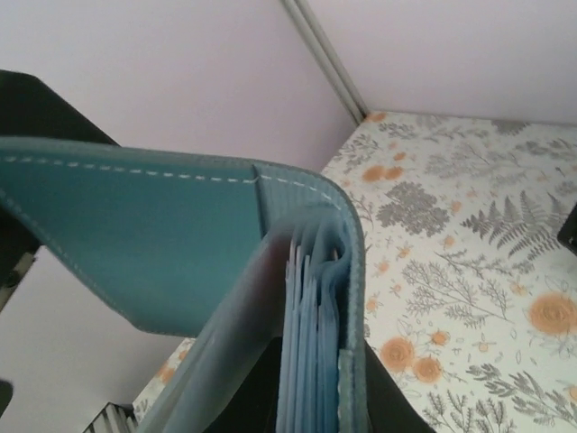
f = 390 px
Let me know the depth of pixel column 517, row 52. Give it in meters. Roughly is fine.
around 0.47 meters
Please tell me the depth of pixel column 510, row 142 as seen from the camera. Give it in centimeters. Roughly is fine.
around 54 centimeters
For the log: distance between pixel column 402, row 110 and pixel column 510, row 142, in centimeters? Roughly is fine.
around 24 centimeters
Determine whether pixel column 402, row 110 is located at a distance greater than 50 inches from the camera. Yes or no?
no
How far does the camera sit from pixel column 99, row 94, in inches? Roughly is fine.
around 22 inches
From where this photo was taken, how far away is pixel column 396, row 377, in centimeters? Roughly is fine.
around 43 centimeters
